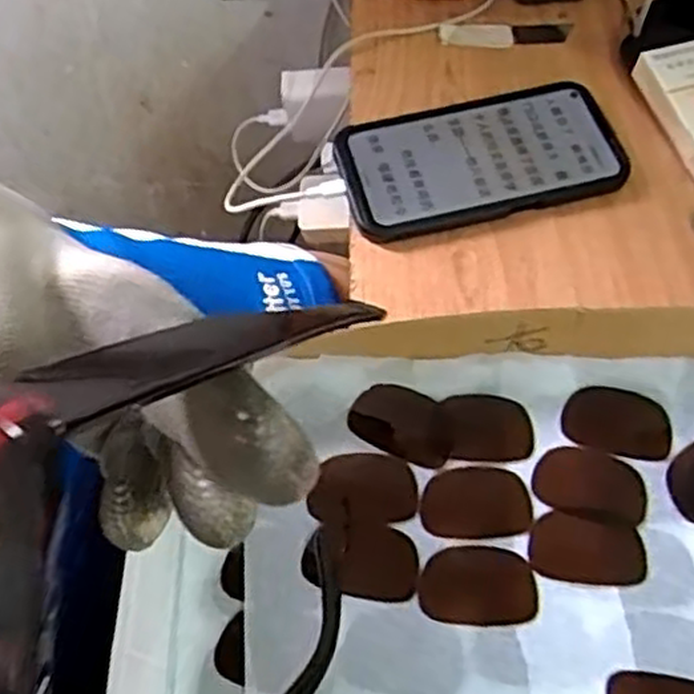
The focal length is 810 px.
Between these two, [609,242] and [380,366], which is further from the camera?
[609,242]

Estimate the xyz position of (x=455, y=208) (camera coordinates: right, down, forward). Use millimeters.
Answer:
(63, -83, 473)

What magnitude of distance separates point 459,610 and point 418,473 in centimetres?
6.0

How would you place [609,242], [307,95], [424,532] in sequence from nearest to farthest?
[424,532]
[609,242]
[307,95]

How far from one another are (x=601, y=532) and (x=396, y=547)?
0.305ft

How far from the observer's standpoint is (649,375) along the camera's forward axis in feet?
1.352

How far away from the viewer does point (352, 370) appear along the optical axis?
40.3 cm

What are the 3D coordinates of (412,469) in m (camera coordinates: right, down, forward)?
(0.030, 0.055, 0.399)

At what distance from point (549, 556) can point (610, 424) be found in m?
0.071

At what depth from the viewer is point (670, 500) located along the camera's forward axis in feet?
1.315

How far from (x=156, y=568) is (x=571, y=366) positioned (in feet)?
0.707

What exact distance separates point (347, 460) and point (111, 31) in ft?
1.709

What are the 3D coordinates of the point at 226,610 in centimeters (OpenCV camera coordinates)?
(-5.3, 11.2, 37.5)

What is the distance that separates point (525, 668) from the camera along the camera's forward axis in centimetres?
37.1

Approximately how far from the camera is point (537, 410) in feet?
1.355

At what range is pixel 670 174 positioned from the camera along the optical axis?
1.638 ft

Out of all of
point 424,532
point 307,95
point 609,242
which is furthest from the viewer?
point 307,95

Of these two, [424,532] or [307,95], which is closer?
[424,532]

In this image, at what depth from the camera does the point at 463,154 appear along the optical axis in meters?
0.485

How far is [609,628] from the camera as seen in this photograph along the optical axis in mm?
378

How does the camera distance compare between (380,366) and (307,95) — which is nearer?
(380,366)

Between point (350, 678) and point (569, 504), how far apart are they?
124 millimetres

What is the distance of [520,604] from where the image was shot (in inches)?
14.99
